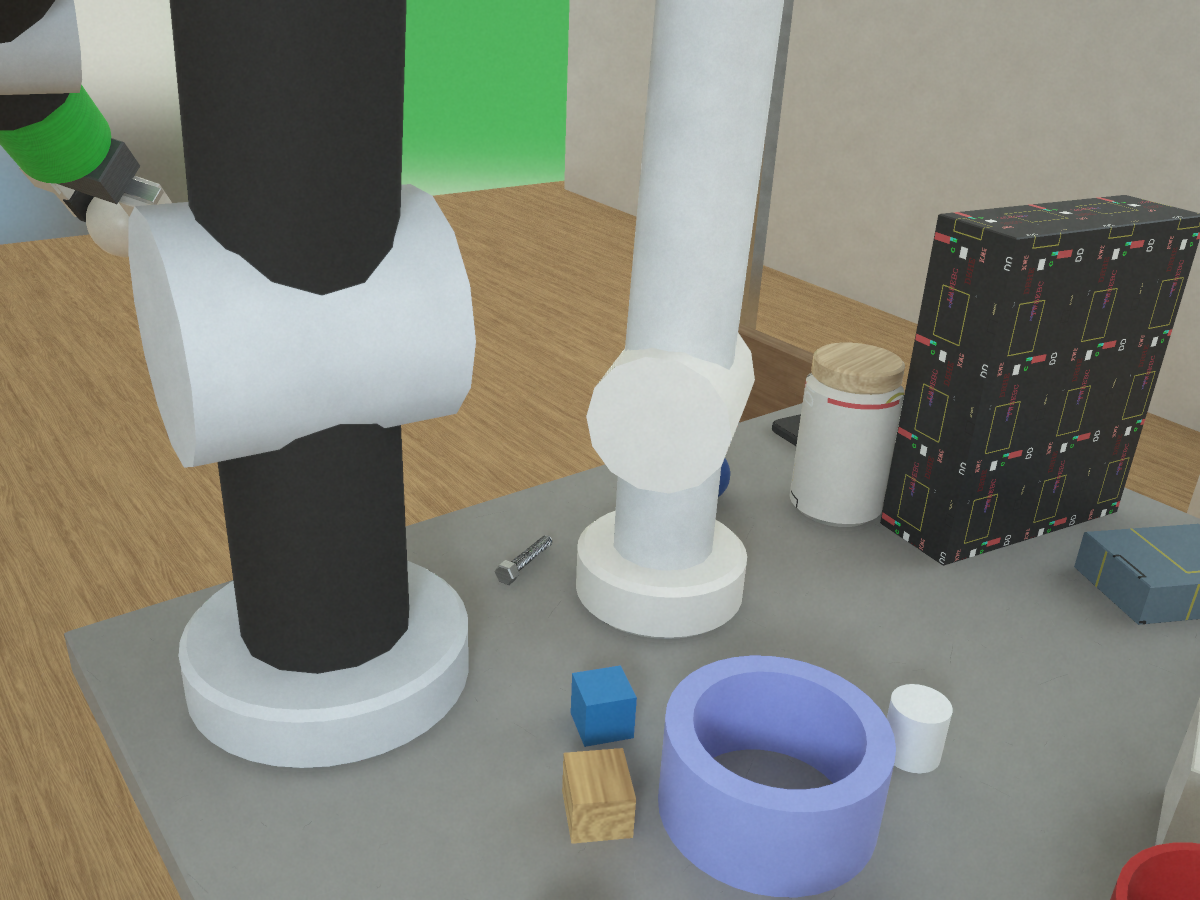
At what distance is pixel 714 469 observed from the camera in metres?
0.540

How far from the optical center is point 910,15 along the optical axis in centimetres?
365.1

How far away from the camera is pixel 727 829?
16.78 inches

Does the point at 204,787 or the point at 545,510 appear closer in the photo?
the point at 204,787

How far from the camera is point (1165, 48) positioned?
9.739 feet

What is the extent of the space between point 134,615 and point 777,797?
0.379m

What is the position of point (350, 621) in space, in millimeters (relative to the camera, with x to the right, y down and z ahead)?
(-118, 81, 489)

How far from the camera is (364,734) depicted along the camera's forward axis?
48.3cm

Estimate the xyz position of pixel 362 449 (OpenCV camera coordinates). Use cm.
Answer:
(-10.5, 0.0, 45.8)

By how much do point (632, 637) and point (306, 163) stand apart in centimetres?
32.4

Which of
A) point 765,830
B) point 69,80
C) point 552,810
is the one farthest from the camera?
point 69,80

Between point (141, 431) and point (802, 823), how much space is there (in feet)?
9.013

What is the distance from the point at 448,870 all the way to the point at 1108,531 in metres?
0.471

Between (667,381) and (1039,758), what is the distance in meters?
0.264

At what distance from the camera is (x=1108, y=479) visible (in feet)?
2.383

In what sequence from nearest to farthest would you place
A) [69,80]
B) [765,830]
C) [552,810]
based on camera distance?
[765,830]
[552,810]
[69,80]

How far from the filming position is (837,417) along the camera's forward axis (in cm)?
67.5

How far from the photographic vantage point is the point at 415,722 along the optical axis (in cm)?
50.0

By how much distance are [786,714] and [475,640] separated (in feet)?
0.593

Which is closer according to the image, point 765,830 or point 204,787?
point 765,830

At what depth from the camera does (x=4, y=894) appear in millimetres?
1472

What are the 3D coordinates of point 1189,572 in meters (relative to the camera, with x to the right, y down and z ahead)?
(0.357, 0.074, 0.627)

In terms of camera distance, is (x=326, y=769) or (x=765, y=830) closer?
(x=765, y=830)
